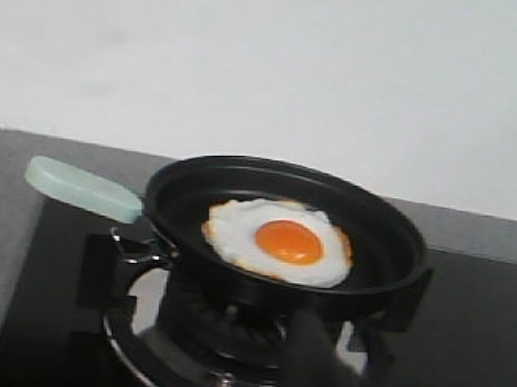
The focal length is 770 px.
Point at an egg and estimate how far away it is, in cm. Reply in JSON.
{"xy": [288, 241], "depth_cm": 45.1}
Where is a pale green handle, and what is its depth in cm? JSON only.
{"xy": [68, 184], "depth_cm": 37.7}
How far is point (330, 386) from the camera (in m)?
0.106
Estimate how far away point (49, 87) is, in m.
0.697
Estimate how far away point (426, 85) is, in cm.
68.9
